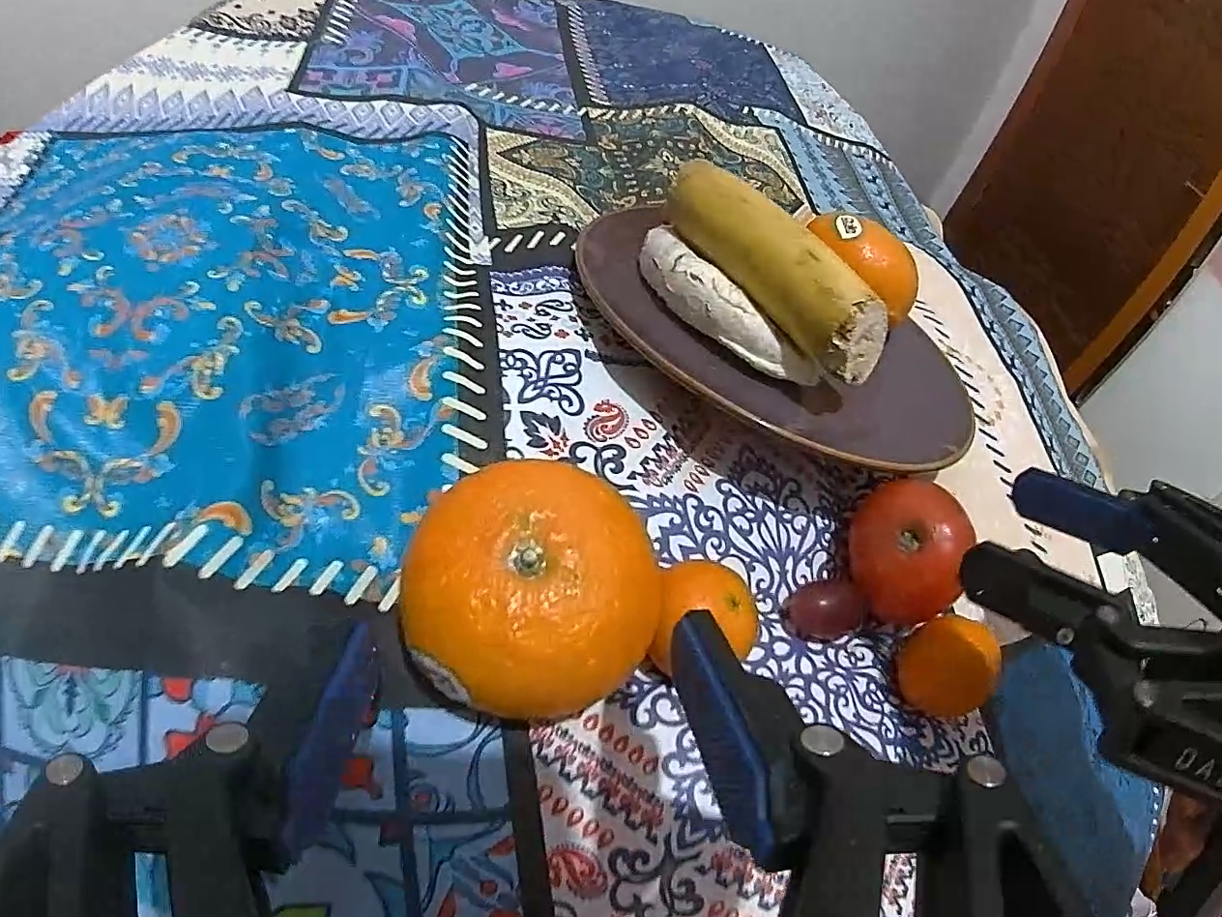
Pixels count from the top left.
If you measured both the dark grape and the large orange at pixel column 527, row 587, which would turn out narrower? the dark grape
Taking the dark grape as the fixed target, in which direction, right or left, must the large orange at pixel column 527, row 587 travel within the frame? right
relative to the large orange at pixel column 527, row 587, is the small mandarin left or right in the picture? right
